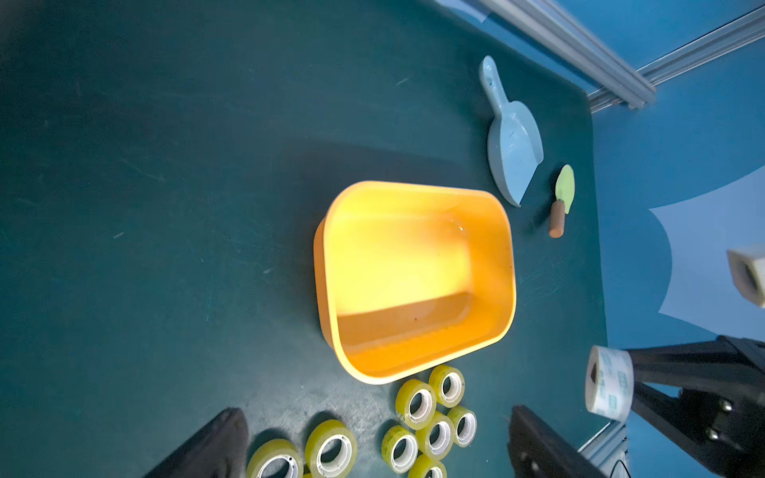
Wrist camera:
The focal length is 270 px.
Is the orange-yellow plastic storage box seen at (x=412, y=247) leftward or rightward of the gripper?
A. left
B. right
B. right
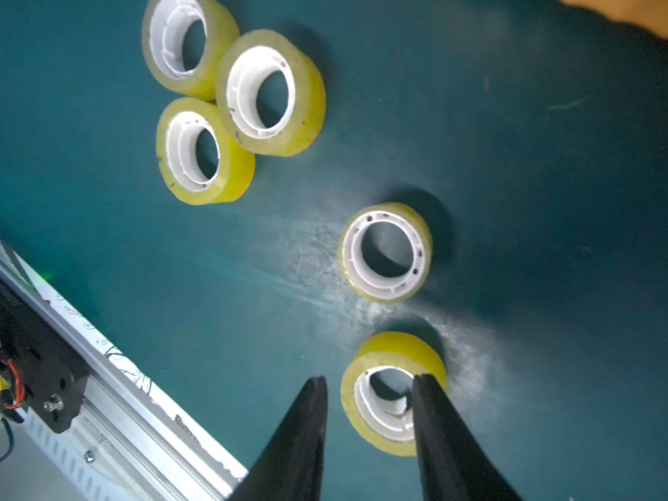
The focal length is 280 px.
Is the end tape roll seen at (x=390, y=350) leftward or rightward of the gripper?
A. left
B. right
B. right
